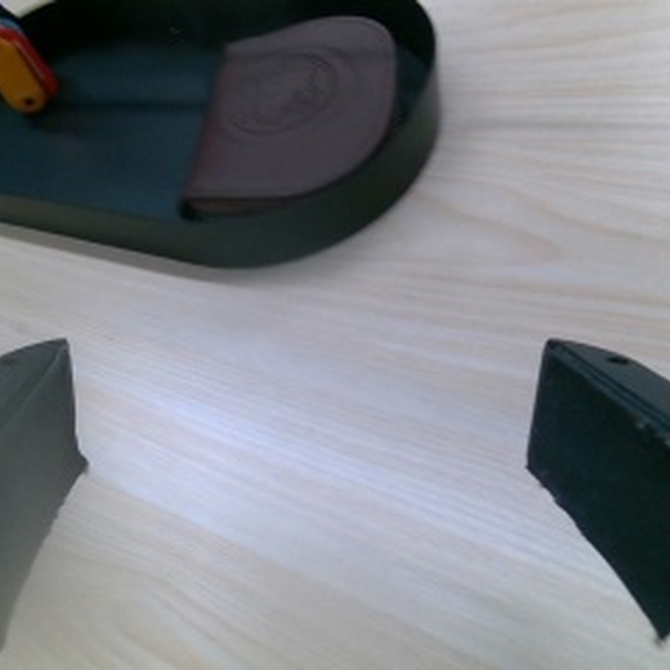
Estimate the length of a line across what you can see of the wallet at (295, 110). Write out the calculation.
True size ≈ 7.9 cm
Edges: (204, 134), (394, 86)
Size in pixels = √((394 − 204)² + (134 − 86)²) = 196 px
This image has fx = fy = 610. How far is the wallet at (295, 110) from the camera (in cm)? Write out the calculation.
Distance = focal length × true size ÷ size in pixels = 610 × 7.9 ÷ 196 = 24.6 cm
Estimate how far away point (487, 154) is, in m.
0.240
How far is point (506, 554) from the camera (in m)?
0.167
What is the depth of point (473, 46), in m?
0.274
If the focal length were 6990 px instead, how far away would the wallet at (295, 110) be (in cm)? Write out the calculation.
Distance = focal length × true size ÷ size in pixels = 6990 × 7.9 ÷ 196 = 281.7 cm
